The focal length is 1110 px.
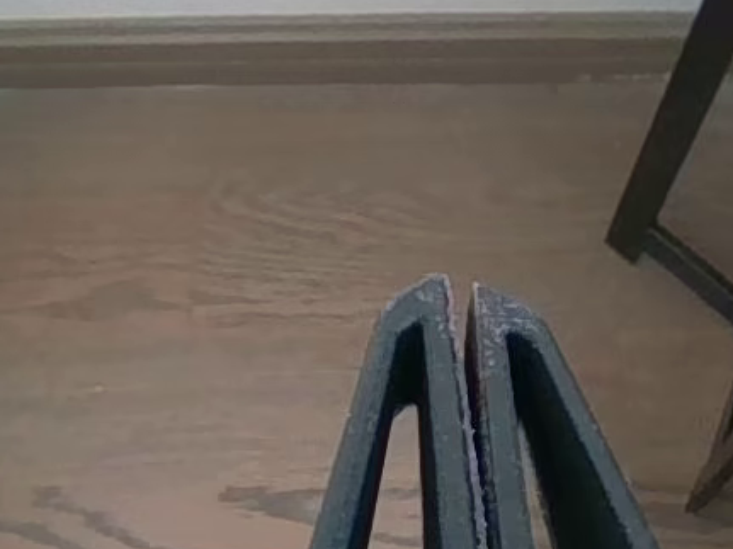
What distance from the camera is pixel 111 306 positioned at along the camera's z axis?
2.898 ft

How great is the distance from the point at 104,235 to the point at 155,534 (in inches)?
10.08

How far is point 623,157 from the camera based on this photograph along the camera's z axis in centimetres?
96.0

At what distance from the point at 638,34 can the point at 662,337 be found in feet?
0.839

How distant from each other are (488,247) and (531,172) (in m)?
0.082

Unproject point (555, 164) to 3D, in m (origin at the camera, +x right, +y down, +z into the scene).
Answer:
(0.159, -0.092, 0.955)

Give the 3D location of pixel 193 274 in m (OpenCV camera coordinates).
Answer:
(-0.140, 0.001, 0.899)

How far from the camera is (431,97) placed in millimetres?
984

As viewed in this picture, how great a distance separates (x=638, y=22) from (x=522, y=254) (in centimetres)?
21.7

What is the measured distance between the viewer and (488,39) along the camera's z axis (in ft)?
3.104

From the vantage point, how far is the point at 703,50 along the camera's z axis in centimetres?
70.4

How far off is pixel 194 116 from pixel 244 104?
0.143 feet

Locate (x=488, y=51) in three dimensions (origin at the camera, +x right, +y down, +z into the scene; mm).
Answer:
(102, -187, 958)

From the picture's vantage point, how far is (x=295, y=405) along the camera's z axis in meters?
0.849

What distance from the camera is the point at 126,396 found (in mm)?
848

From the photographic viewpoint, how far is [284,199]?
36.74 inches

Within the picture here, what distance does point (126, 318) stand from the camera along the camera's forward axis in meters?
0.879

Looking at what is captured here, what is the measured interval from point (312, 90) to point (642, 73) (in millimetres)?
287
